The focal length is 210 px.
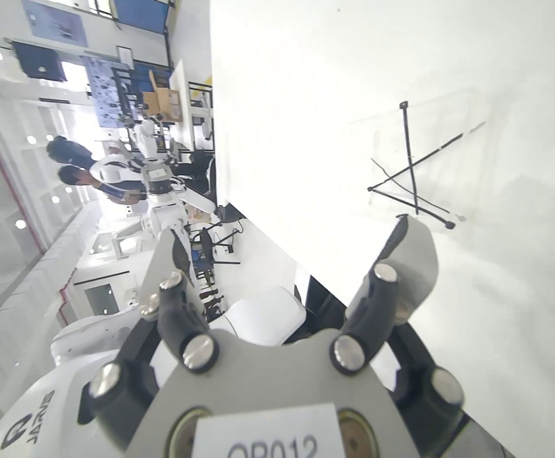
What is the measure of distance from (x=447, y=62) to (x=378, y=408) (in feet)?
0.746

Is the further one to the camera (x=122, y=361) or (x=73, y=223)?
(x=73, y=223)

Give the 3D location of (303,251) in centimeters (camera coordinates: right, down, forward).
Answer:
(4.2, 5.6, 35.2)

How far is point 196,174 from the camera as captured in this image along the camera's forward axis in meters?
2.467

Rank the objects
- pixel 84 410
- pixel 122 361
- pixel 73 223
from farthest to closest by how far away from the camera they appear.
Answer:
pixel 73 223 → pixel 84 410 → pixel 122 361

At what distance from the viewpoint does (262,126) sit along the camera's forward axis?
41.1 cm

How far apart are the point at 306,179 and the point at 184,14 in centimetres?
424.1

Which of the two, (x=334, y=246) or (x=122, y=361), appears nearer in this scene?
(x=122, y=361)

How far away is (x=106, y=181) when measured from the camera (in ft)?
4.806

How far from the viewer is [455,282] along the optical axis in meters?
0.168

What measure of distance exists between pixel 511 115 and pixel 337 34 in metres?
0.203

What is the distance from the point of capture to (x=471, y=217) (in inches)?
6.05

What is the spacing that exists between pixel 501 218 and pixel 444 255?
4.7 centimetres

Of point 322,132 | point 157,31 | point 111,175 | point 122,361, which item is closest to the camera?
point 122,361

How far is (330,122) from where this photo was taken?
261 mm

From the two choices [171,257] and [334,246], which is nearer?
[171,257]

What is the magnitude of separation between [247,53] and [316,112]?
281 millimetres

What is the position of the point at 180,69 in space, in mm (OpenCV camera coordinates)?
(-731, -1099, 1406)

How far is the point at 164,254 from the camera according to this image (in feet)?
0.327

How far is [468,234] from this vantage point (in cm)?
15.7

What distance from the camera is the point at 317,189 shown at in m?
0.299

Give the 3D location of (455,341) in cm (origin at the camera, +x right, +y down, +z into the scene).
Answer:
(15.4, 10.8, 17.3)

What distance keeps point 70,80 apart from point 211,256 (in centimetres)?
447.8
